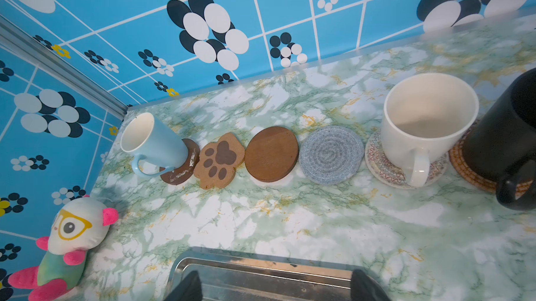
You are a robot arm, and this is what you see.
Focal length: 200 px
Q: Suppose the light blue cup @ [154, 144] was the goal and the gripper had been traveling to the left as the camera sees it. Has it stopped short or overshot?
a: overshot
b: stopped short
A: b: stopped short
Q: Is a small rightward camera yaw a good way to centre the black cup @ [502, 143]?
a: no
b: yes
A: b: yes
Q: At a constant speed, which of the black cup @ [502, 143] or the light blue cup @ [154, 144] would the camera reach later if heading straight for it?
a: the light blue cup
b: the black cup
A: a: the light blue cup
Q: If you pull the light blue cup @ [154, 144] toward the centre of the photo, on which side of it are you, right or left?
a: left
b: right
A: b: right
